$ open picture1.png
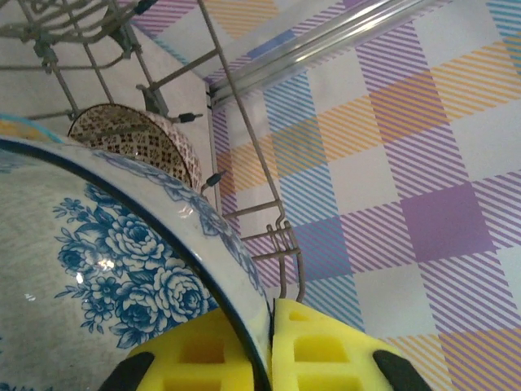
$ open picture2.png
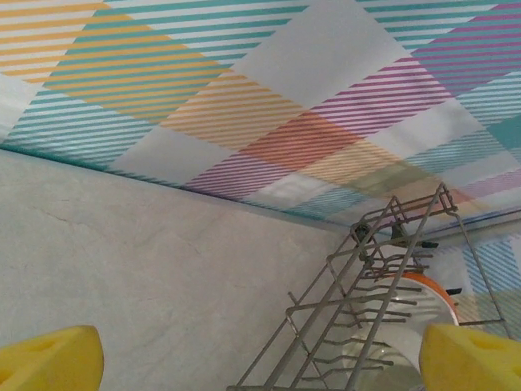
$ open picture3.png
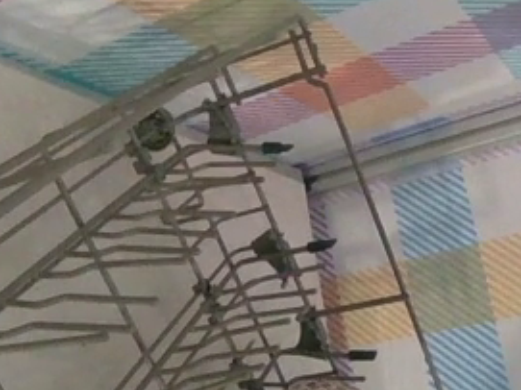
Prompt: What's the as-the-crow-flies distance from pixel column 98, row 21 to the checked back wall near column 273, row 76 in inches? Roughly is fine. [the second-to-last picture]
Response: approx 5 inches

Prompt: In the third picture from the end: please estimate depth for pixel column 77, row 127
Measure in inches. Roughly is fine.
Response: Pixel column 77, row 127 sits about 10 inches away.

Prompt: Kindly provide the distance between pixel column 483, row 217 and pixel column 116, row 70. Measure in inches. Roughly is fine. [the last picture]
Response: 18 inches

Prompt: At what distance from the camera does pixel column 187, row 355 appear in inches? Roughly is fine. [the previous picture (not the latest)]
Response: Close to 14 inches.

